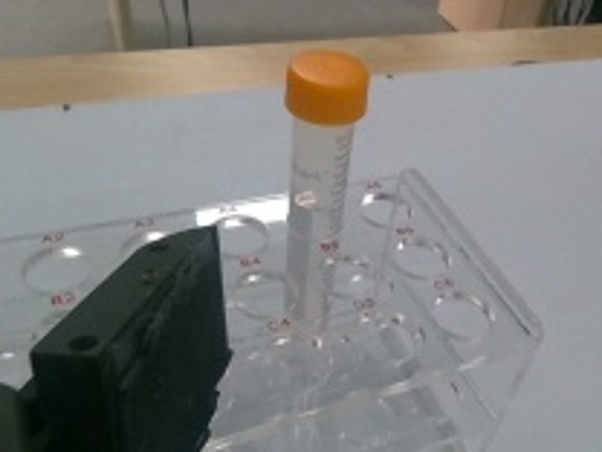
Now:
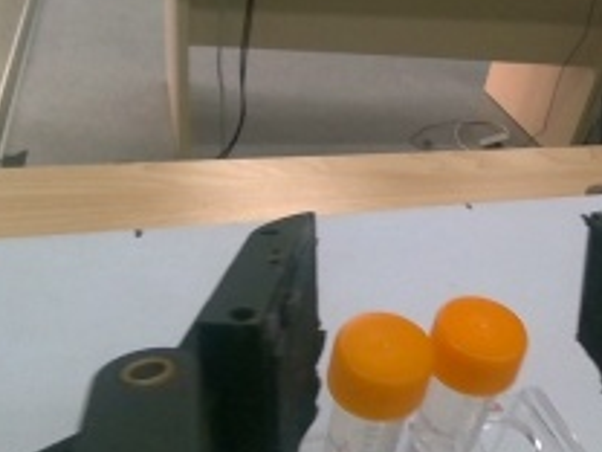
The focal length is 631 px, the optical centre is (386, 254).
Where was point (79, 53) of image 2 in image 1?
out of view
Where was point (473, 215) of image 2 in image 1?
[394, 84]
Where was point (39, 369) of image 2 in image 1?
out of view
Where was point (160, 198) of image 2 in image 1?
[89, 84]
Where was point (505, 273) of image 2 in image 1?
[421, 130]
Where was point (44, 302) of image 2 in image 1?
out of view
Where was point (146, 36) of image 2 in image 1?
out of view
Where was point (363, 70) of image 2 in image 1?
out of view
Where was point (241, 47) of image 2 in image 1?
out of view
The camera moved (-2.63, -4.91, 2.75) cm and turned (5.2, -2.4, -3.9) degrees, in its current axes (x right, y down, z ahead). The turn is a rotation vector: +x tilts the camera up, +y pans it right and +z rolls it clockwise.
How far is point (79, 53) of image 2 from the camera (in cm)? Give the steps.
Same point in image 1: out of view, so can't triangulate
Estimated depth ≈ 207.3 cm
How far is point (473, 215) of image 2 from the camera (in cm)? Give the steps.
Same point in image 1: (394, 84)
Lens distortion: small
With the camera's turn undone = (394, 84) rotated by (-5.2, 2.4, 3.9) degrees = (429, 146)
Disparity in y = 146 - 215 = -69 px
Pixels from centre = 146 - 254 = -108 px
Depth = (focal length × move down - pixels from centre × move ahead) / disparity = (631 × (-4.91) - (-108) × 2.75) / (-69) = (-3098.21 - (-297)) / (-69) = -2801.21 / (-69) = 40.6 cm
